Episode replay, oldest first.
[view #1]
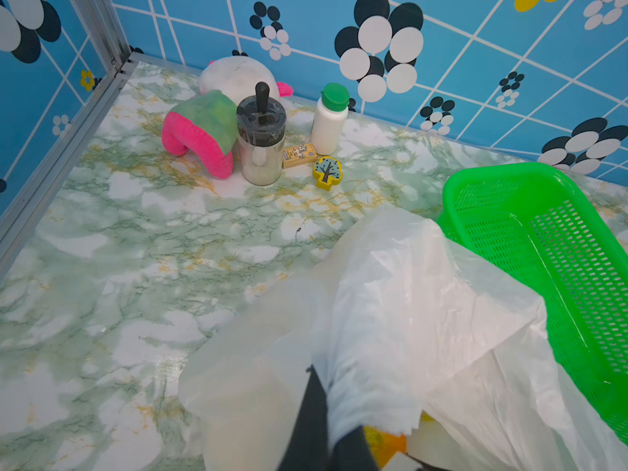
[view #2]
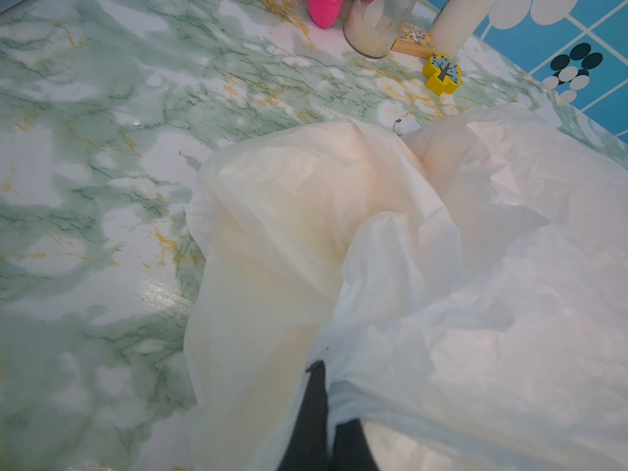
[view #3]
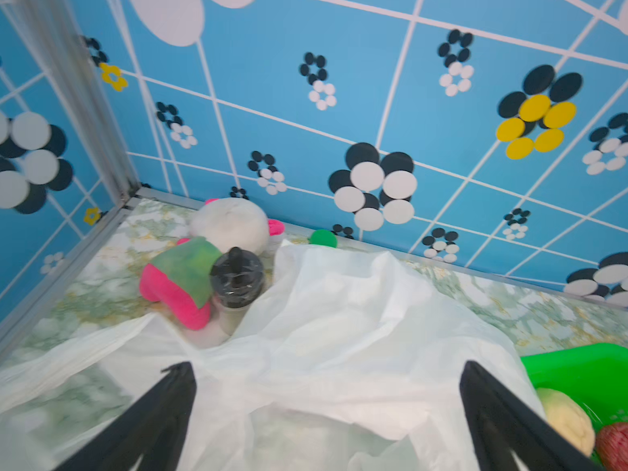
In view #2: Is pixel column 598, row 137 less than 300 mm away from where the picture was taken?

No

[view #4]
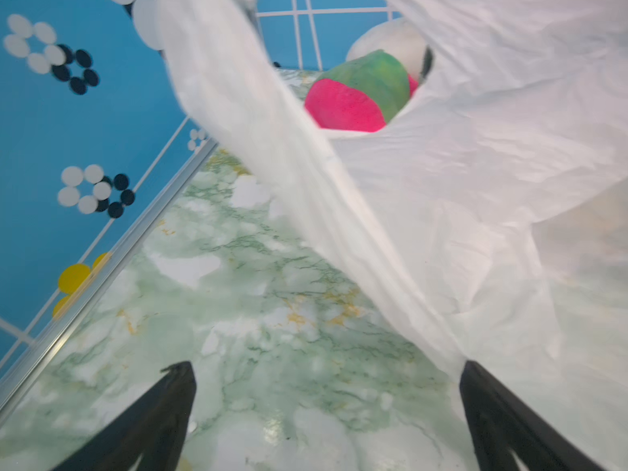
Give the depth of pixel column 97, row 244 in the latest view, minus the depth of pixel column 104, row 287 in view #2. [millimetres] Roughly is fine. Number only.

117

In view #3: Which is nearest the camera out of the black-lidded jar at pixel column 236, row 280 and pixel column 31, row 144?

black-lidded jar at pixel column 236, row 280

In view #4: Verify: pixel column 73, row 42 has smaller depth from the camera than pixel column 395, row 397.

No

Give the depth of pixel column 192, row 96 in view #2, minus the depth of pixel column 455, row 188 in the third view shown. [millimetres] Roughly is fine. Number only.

-211

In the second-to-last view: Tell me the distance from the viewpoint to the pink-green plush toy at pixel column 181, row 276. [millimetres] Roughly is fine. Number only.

354

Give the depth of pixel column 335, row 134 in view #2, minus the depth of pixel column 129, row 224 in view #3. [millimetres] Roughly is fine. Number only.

-297

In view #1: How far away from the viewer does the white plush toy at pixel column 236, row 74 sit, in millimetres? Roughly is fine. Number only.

398

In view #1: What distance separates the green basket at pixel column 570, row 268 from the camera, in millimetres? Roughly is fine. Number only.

441

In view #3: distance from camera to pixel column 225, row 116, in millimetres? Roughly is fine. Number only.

418

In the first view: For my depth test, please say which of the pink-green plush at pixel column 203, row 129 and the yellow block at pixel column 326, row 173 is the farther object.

yellow block

